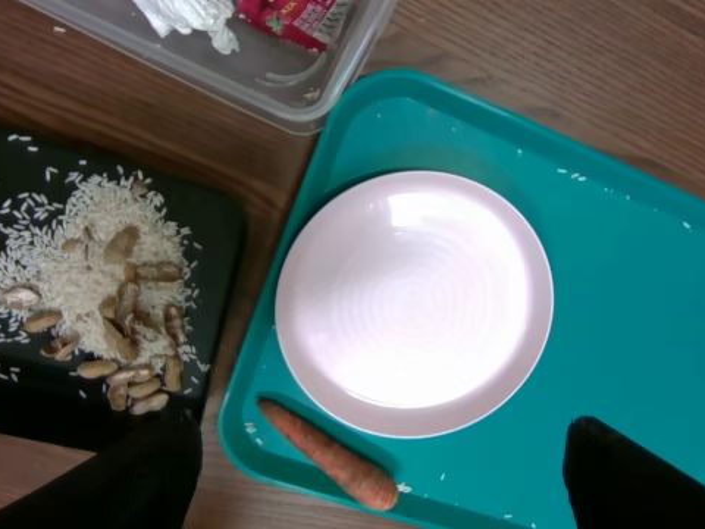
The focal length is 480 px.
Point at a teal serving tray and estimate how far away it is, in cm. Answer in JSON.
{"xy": [701, 307], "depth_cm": 36.0}
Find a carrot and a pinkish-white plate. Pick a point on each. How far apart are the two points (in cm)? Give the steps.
Carrot: at (359, 476), depth ≈ 34.2 cm
Pinkish-white plate: at (414, 296), depth ≈ 33.4 cm
Difference across the image ≈ 13.6 cm
Depth difference = 34.2 − 33.4 = 0.8 cm
Total distance = √(difference across the image² + depth difference²) = √(13.6² + 0.8²) = 13.6 cm
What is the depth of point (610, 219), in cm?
33.7
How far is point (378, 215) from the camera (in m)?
0.311
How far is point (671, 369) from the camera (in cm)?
37.0
